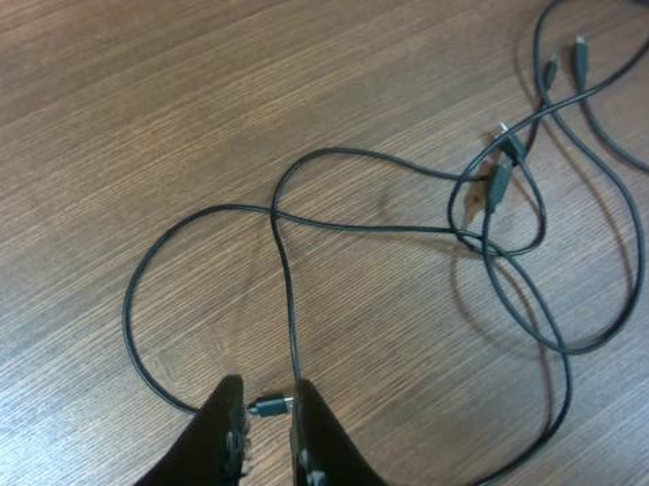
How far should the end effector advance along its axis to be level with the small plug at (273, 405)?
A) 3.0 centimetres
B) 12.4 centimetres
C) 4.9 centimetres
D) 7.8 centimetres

B

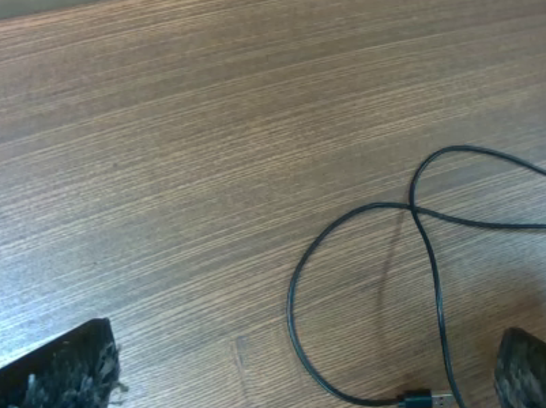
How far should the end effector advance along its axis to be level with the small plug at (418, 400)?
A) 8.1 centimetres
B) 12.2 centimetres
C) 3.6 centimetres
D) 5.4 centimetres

B

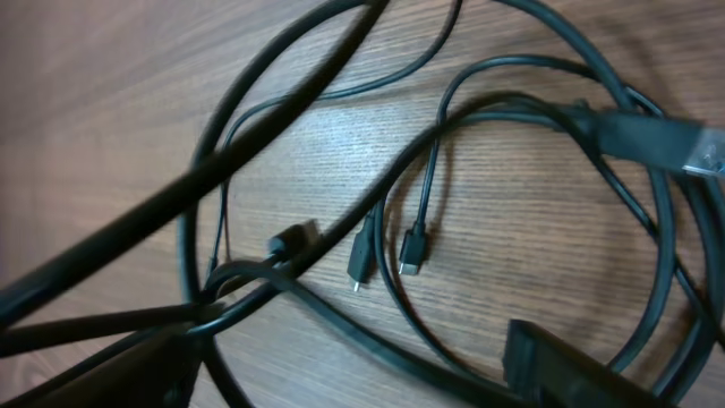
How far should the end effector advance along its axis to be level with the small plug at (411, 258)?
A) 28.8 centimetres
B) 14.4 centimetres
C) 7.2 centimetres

C

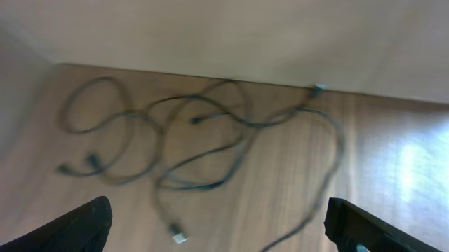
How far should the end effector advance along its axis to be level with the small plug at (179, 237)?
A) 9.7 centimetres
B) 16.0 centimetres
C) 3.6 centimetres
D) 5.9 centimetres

B

